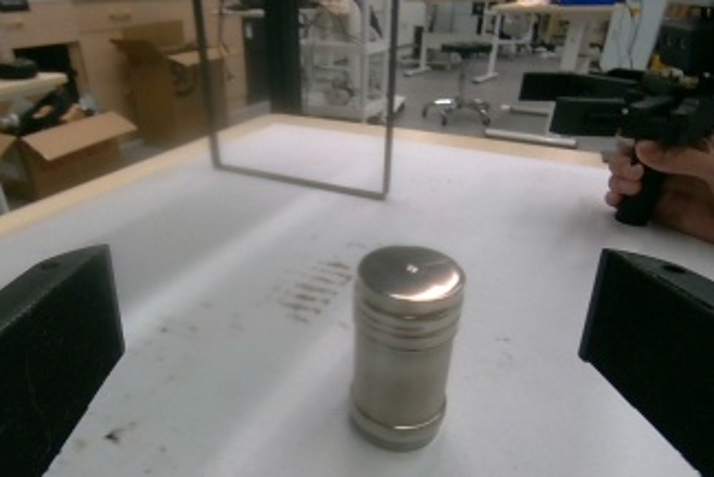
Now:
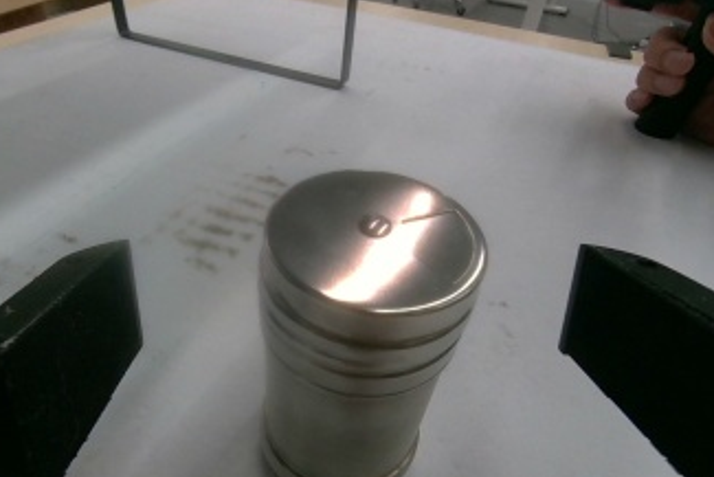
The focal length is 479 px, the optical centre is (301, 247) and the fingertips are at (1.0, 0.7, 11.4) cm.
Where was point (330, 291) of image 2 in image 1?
[391, 293]
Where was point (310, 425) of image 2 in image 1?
[384, 377]
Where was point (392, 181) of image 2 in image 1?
[418, 248]
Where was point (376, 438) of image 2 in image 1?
[419, 384]
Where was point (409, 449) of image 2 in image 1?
[440, 407]
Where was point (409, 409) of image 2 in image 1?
[435, 365]
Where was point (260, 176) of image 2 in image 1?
[330, 263]
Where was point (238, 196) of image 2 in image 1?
[316, 276]
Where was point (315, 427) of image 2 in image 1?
[386, 378]
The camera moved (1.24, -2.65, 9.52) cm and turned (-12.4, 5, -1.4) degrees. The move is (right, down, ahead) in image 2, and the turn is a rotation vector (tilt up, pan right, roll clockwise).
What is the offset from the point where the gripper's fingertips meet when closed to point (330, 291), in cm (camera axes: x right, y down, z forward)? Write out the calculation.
Match in image 1: (391, 293)
Lens distortion: small
With the camera's turn undone = (391, 293) rotated by (12.4, -5, 1.4) degrees = (348, 191)
Shift in y = 191 - 291 = -100 px
Pixels from centre = 191 - 247 = -56 px
Depth = (focal length * move down - pixels from centre * move ahead) / shift = (479 * (-2.65) - (-56) * 9.52) / (-100) = (-1269.35 - (-533.12)) / (-100) = -736.23 / (-100) = 7.4 cm
Right of the camera = (x - centre x) * depth / focal length = (330 - 301) * 7.4 / 479 = 0.4 cm
Down from the camera = (y - centre y) * depth / focal length = (291 - 247) * 7.4 / 479 = 0.7 cm
Offset = (right, down, depth) - fingertips = (0.4, 0.7, 7.4) - (1.0, 0.7, 11.4) = (-0.6, 0.0, -4.0) cm
Is that point where the fingertips would close? maybe
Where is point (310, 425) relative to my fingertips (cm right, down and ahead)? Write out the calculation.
Match in image 1: (384, 377)
Lens distortion: small
With the camera's turn undone = (384, 377) rotated by (12.4, -5, 1.4) degrees = (337, 271)
Shift in y = 271 - 425 = -154 px
Pixels from centre = 271 - 247 = 24 px
Depth = (focal length * move down - pixels from centre * move ahead) / shift = (479 * (-2.65) - 24 * 9.52) / (-154) = (-1269.35 - 228.48) / (-154) = -1497.83 / (-154) = 9.7 cm
Right of the camera = (x - centre x) * depth / focal length = (310 - 301) * 9.7 / 479 = 0.2 cm
Down from the camera = (y - centre y) * depth / focal length = (425 - 247) * 9.7 / 479 = 3.6 cm
Offset = (right, down, depth) - fingertips = (0.2, 3.6, 9.7) - (1.0, 0.7, 11.4) = (-0.8, 2.9, -1.7) cm
Is that point where the fingertips would close? no
